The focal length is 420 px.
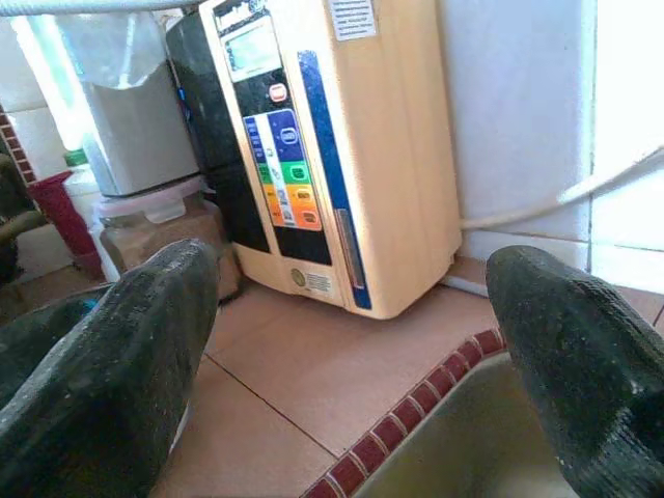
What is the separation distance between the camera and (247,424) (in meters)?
0.298

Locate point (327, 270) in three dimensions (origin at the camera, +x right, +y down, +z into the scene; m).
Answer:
(-0.002, 0.024, 0.359)

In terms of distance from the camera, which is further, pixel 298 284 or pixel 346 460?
pixel 298 284

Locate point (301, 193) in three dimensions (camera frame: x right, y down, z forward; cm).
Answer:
(-2.4, -4.1, 34.3)

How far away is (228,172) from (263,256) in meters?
0.093

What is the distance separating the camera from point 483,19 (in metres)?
0.348

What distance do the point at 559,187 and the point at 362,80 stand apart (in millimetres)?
201

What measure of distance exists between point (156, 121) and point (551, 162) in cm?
38.8

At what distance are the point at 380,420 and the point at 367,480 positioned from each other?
0.039 m

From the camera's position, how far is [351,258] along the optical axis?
0.335 meters

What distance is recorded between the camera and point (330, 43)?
267 millimetres

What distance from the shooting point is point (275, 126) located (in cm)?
33.3

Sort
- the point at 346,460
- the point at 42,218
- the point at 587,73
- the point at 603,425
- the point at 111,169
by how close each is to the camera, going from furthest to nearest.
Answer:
the point at 42,218, the point at 111,169, the point at 587,73, the point at 346,460, the point at 603,425

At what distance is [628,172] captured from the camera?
1.027ft

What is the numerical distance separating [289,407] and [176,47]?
35.4 centimetres

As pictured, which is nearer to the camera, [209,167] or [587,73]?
[587,73]

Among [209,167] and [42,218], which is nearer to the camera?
[209,167]

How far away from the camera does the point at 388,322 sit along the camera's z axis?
1.232 feet

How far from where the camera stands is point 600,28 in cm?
29.4

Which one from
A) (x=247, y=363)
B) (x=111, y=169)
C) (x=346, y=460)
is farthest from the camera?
(x=111, y=169)

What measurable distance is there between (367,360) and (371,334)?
0.034 meters

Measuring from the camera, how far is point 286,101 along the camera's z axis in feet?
1.025

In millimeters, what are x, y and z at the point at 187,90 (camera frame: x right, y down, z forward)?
(-148, -157, 425)
